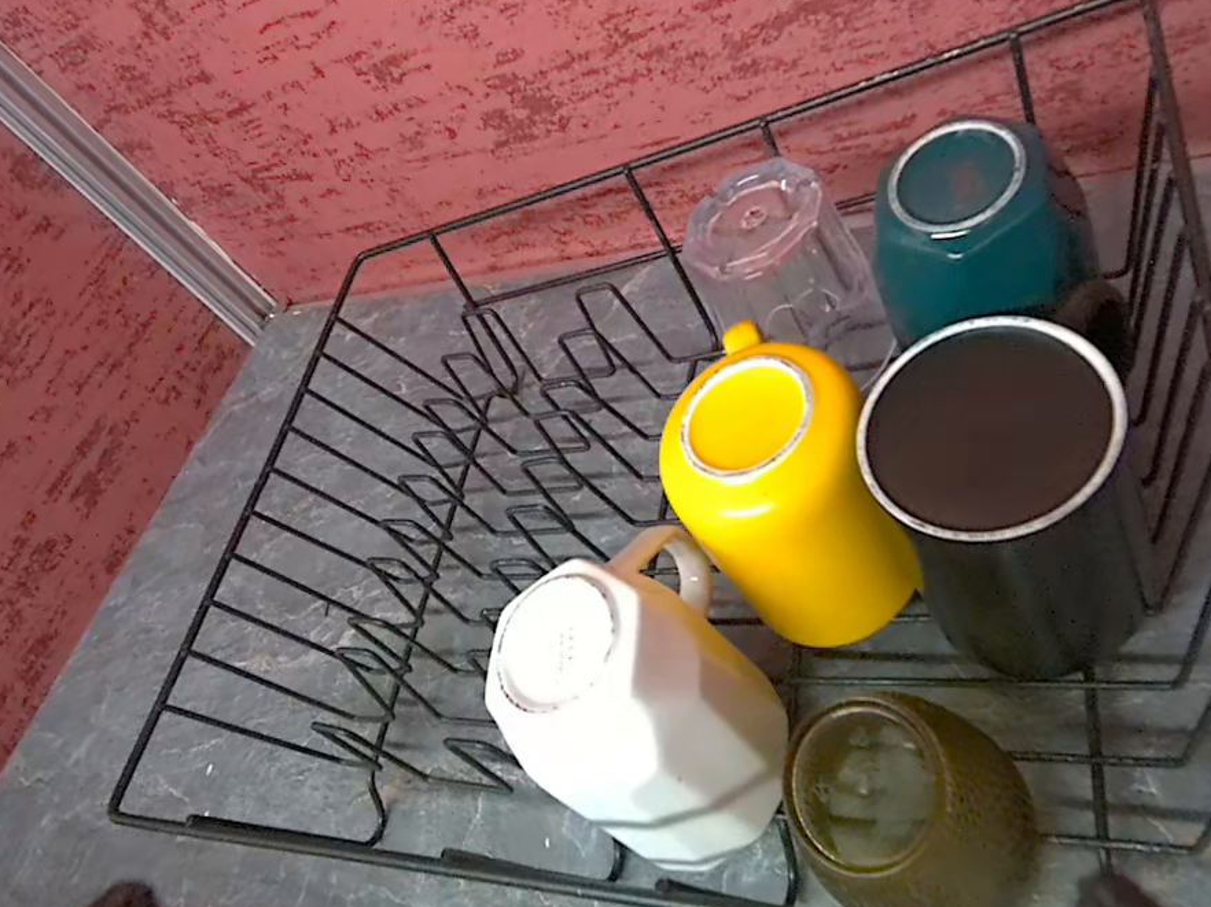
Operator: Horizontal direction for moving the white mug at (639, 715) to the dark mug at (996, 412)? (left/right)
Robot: right
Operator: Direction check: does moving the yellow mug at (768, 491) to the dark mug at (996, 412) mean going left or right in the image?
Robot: right
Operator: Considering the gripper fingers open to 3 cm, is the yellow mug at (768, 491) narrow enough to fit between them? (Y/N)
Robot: N
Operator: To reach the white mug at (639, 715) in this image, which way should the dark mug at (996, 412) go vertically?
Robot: down
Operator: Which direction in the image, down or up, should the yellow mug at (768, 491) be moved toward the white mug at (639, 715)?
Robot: down
